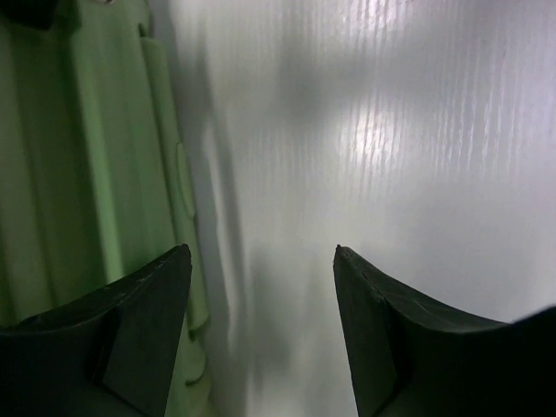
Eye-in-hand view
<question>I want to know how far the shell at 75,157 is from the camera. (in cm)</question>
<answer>about 13.9 centimeters</answer>
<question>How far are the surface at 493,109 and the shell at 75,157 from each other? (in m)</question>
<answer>about 0.179 meters</answer>
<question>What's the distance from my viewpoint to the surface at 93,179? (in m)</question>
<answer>about 0.136 meters</answer>
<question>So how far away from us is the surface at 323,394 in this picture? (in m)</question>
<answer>about 0.194 meters</answer>
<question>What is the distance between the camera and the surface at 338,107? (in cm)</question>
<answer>about 18.4 centimeters</answer>
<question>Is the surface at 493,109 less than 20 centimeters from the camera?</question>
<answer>yes</answer>
